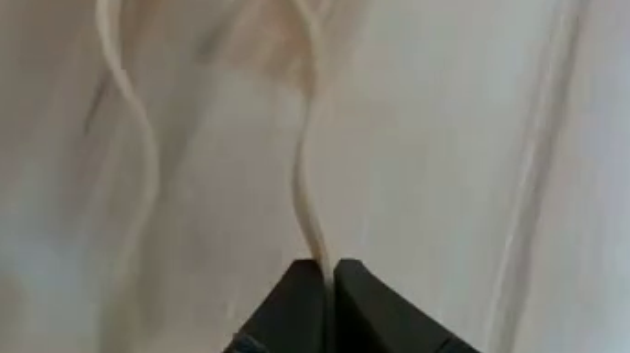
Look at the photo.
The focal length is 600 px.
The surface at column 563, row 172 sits 15.1 cm from the camera.
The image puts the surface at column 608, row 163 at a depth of 15.5 cm.
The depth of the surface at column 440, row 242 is 13.9 cm.
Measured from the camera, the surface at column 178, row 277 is 12.1 cm away.
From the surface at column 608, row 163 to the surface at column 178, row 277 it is 11.1 cm.
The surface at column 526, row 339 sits 14.4 cm from the camera.
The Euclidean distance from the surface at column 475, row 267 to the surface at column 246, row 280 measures 5.5 cm.
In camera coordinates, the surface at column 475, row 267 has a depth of 14.1 cm.
